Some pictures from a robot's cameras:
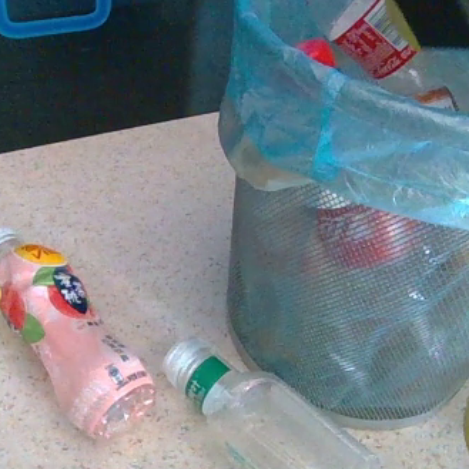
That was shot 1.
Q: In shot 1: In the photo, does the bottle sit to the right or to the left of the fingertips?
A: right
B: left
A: B: left
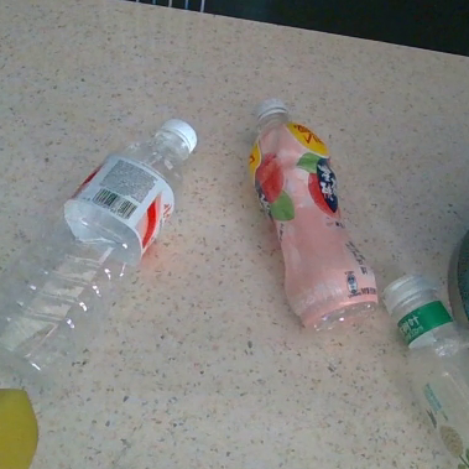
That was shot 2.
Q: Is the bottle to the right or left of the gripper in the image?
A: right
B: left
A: A: right
